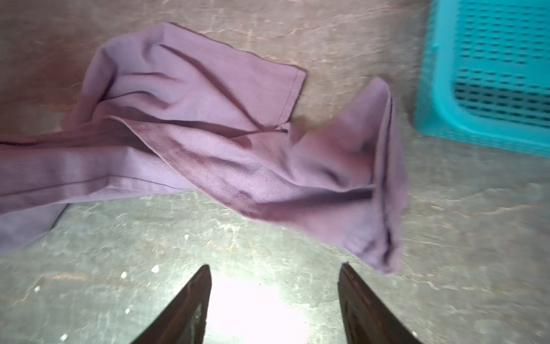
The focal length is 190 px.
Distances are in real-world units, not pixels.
Pixel x=303, y=246 and pixel x=434, y=196 are 6.6 in apart.
Pixel x=156, y=143 has a depth from the camera of 10.0 in.
The camera depth at pixel x=434, y=196 is 9.2 in.
The image puts pixel x=303, y=246 at a depth of 9.7 in.
From the lens, pixel x=329, y=267 is about 9.4 in away.
The actual distance between pixel x=219, y=181 and pixel x=181, y=138 is close to 3.0 in.
The distance from the camera to pixel x=244, y=251 is 10.0 in.
